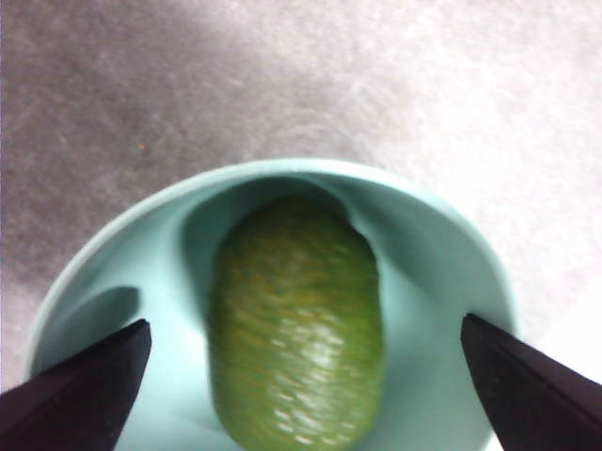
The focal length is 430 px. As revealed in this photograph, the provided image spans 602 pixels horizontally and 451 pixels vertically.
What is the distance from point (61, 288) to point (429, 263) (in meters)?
0.100

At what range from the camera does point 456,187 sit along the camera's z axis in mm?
166

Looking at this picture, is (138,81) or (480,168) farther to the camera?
(480,168)

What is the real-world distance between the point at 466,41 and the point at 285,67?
66 mm

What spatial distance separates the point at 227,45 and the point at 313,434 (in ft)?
0.394

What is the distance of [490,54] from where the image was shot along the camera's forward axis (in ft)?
0.515

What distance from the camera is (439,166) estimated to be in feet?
0.533

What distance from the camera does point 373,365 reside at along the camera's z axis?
120mm

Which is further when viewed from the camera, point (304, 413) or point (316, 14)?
point (316, 14)

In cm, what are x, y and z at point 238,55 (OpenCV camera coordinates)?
(-2.3, -5.6, 14.0)

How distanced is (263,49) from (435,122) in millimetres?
67

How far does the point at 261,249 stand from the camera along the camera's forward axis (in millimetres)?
114

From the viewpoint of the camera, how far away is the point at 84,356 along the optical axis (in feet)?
0.322

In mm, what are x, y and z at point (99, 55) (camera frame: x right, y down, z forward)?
(-64, -52, 132)

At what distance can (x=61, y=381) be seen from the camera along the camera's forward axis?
87mm

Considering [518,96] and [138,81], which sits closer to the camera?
[138,81]

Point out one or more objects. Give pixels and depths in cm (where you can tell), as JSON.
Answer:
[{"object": "avocado", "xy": [296, 318], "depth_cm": 11.1}, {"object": "bowl", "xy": [429, 206]}]

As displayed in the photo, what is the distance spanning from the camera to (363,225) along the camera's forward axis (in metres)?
0.150
